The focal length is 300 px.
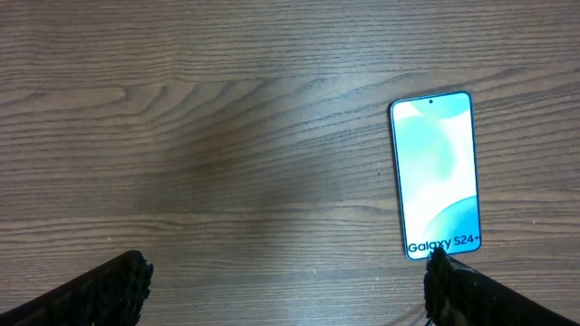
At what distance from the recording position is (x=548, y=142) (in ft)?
0.94

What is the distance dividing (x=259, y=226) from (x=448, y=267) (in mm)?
223

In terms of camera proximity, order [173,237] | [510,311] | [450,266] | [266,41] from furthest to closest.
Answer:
[173,237] > [266,41] > [450,266] > [510,311]

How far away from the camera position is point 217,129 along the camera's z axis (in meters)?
0.28

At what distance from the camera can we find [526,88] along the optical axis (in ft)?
0.91

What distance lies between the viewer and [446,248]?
0.952ft

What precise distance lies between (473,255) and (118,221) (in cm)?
36.2

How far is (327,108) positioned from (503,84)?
0.556ft

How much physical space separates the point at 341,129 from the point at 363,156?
0.113ft

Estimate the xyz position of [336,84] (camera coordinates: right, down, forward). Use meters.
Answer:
(0.043, -0.074, 0.275)

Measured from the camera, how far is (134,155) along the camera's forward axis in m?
0.28

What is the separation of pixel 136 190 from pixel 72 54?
13.7 cm

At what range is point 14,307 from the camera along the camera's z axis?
0.30 m

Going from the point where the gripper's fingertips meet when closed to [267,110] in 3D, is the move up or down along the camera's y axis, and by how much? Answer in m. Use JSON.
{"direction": "up", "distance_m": 0.083}

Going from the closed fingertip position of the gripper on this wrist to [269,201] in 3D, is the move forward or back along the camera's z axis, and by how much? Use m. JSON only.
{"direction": "forward", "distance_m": 0.194}

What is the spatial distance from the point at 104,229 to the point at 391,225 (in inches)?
11.24

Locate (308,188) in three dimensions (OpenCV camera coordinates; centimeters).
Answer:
(1.7, 2.5, 28.8)

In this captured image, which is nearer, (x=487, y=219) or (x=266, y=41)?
(x=266, y=41)

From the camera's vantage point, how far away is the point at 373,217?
0.961 feet

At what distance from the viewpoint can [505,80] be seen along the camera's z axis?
10.90 inches

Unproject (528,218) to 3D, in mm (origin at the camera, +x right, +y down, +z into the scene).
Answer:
(243, 56, 297)

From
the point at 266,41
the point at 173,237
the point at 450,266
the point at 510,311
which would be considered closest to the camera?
the point at 510,311

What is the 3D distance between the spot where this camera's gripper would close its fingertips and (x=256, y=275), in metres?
0.22

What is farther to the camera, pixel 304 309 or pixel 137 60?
pixel 304 309

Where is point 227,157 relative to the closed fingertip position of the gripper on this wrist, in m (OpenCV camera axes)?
(-0.059, -0.040, 0.187)

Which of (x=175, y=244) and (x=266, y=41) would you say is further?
(x=175, y=244)

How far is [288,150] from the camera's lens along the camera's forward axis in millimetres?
282
